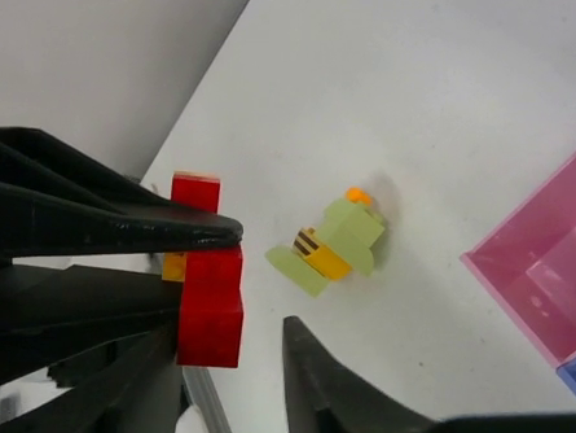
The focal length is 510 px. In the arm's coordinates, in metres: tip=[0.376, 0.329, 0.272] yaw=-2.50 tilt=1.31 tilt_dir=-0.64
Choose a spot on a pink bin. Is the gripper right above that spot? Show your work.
Pink bin: at (572, 265)
Where the gripper would land: (537, 373)
Gap right in the image ~ 0.032 m
Gap up in the image ~ 0.060 m
Image right, in the arm's axes = (cos(yaw), sin(yaw)) = (cos(-2.50), sin(-2.50)) = (-0.801, -0.598)
Image up, in the arm's axes = (-sin(yaw), cos(yaw)) = (0.598, -0.801)
Move = gap right * image right + gap up * image up = 0.032 * (-0.801, -0.598) + 0.060 * (0.598, -0.801) = (0.010, -0.067) m
New position = tip + move = (0.376, 0.329) + (0.010, -0.067) = (0.386, 0.262) m
Length of the move = sqrt(0.010**2 + (-0.067)**2) = 0.068 m
Lined up (within 0.02 m)? 0.068 >= 0.02, so no
